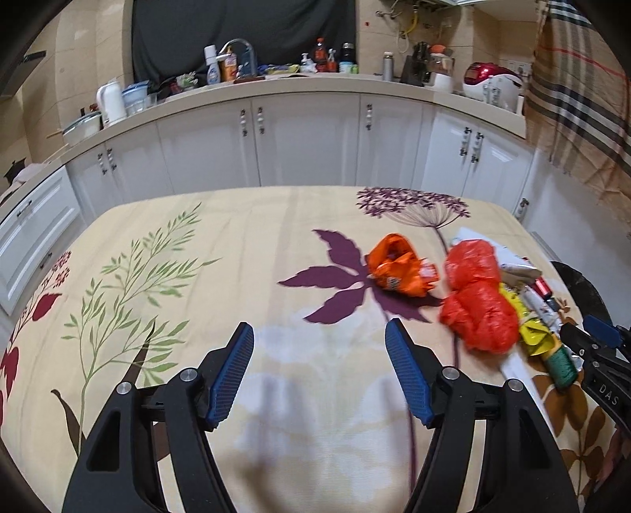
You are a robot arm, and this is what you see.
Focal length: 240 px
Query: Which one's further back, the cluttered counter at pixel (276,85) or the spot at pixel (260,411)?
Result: cluttered counter at pixel (276,85)
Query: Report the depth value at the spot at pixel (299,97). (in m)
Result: 0.789
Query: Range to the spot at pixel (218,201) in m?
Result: 0.321
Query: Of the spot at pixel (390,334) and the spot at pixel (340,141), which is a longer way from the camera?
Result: spot at pixel (340,141)
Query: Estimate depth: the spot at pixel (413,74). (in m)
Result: 0.980
